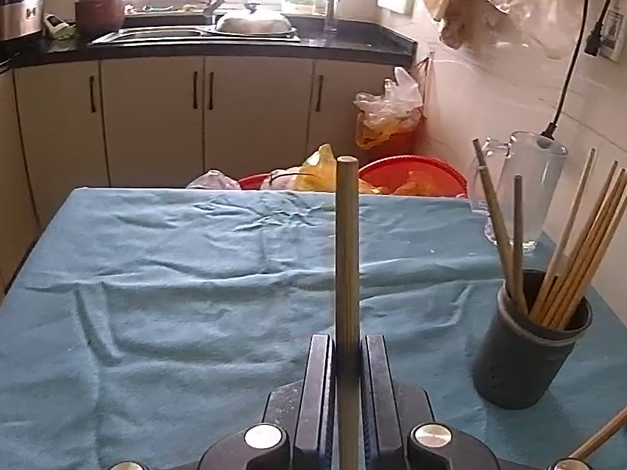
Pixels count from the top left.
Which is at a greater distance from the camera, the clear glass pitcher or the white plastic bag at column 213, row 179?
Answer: The white plastic bag.
